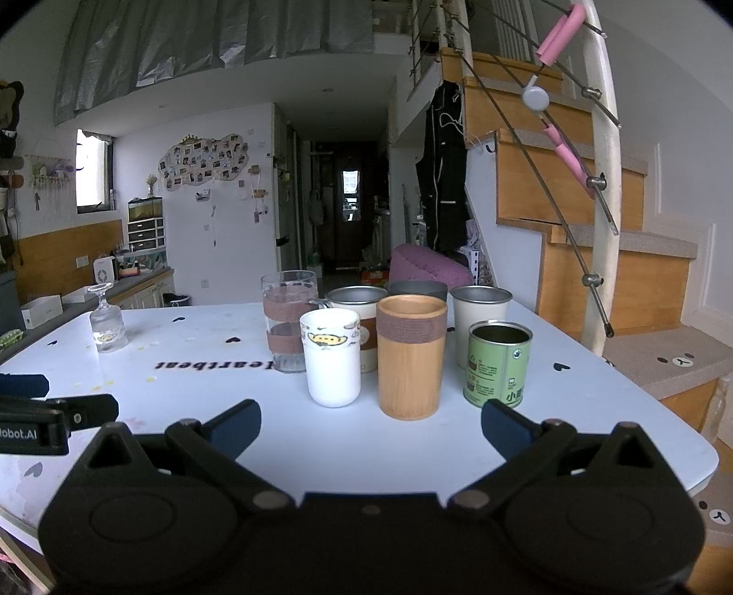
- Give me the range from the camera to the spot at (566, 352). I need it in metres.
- Relative to the camera, the spot at (566, 352) sits at a depth of 0.46 m.
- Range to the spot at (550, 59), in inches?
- From where the picture was taken, the spot at (550, 59) is about 15 in away.
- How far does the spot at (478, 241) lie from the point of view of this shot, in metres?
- Along the camera's viewing axis, the spot at (478, 241) is 1.00 m out.
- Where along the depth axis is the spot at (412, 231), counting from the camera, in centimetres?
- The z-distance from the camera to the spot at (412, 231) is 261 cm.
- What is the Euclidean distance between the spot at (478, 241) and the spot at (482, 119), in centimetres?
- The spot at (482, 119) lies at a distance from the spot at (478, 241) of about 39 cm.
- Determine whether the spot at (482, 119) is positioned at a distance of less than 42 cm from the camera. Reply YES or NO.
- NO.
